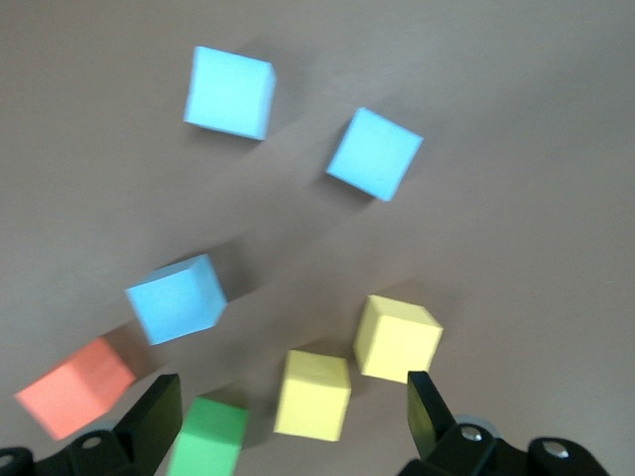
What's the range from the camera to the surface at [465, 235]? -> around 15.9 in
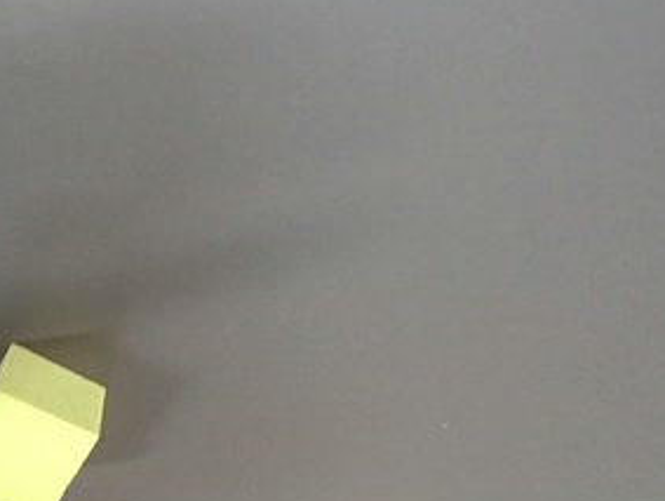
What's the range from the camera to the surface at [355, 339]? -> around 21.4 in
